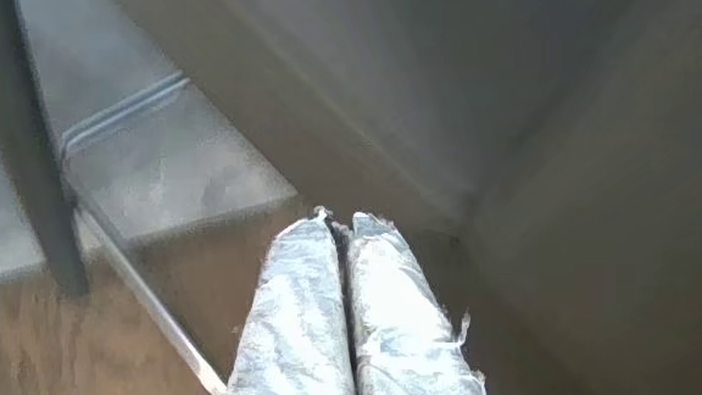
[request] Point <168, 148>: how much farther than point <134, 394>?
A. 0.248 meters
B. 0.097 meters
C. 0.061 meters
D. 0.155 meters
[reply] D
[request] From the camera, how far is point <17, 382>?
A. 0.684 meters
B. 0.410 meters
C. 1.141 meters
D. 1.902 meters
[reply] A
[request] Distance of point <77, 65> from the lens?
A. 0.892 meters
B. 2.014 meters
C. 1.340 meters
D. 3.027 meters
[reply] A
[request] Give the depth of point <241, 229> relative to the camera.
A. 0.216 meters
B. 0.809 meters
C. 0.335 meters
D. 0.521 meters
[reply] B
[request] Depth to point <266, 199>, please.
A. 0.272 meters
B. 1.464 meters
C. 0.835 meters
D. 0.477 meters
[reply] C
